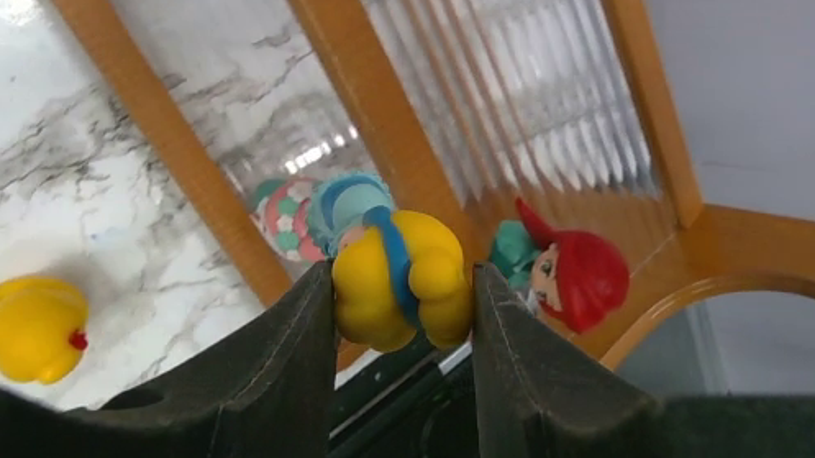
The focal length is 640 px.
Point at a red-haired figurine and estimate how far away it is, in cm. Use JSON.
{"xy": [573, 276], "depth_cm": 21.7}
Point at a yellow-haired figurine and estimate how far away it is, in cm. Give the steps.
Position in the image: (399, 270)
Edge pixels: (334, 279), (458, 242)
Size in pixels = √((458 − 334)² + (279 − 242)²) = 129 px
Real size ≈ 2.7 cm
Distance from the camera = focal length × real size ÷ size in pixels = 640 × 2.7 ÷ 129 = 13.4 cm
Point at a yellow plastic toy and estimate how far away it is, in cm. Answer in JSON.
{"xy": [33, 311], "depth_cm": 26.1}
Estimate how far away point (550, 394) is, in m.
0.07
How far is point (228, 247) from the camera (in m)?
0.33
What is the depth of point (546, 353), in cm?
9.0
